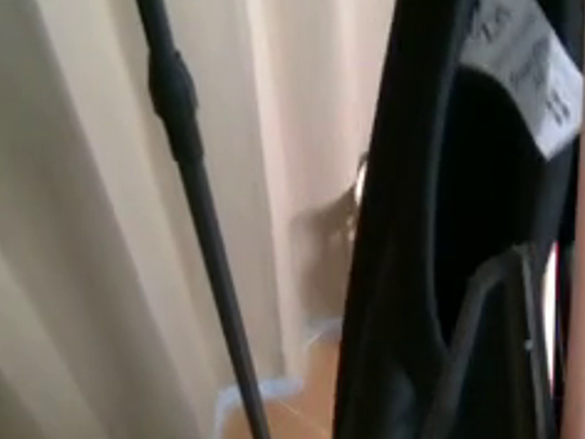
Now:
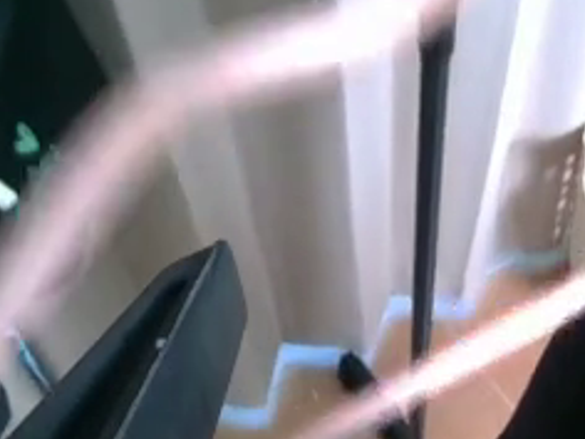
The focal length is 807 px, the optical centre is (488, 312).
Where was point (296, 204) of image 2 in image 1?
[98, 328]
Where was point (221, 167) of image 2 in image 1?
[13, 312]
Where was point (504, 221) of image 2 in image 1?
[307, 294]
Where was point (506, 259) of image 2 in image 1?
[320, 327]
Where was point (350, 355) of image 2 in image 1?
out of view
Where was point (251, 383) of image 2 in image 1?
out of view
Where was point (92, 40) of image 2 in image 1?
out of view
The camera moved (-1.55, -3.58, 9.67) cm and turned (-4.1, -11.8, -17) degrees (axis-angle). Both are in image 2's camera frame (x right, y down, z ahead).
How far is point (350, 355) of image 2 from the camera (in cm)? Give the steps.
Match in image 1: out of view, so can't triangulate
Depth by eye ≈ 132.4 cm
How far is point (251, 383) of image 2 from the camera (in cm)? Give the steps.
Match in image 1: out of view, so can't triangulate
Depth by eye ≈ 123.7 cm
